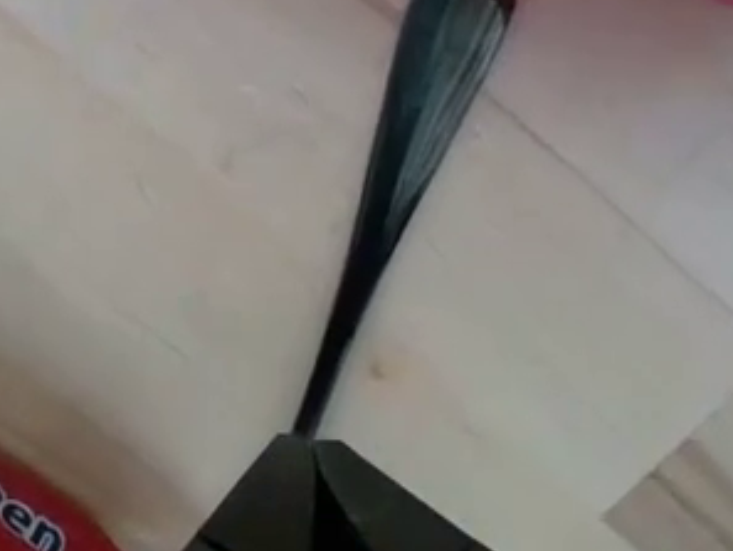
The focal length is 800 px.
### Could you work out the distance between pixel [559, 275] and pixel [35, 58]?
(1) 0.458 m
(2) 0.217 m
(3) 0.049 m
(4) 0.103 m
4

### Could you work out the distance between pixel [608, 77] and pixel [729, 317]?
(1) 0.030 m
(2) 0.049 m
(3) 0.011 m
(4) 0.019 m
2

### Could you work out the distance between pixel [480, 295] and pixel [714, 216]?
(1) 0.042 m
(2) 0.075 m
1

